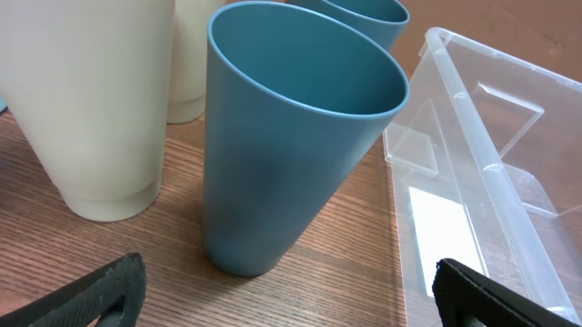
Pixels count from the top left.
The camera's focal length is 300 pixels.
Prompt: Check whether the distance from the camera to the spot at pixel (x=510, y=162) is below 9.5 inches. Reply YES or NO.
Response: NO.

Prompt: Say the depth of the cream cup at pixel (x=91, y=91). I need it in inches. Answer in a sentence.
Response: The camera sees the cream cup at pixel (x=91, y=91) at a depth of 5.3 inches.

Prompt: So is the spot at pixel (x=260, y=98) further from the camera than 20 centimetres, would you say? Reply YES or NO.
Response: NO.

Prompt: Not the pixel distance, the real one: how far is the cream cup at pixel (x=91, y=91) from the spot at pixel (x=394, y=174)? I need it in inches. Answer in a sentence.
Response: The 3D distance between the cream cup at pixel (x=91, y=91) and the spot at pixel (x=394, y=174) comes to 11.5 inches.

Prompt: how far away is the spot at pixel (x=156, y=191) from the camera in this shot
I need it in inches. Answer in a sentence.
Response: The depth of the spot at pixel (x=156, y=191) is 9.2 inches.

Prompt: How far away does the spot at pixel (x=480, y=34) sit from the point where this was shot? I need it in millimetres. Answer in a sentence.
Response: The depth of the spot at pixel (x=480, y=34) is 520 millimetres.

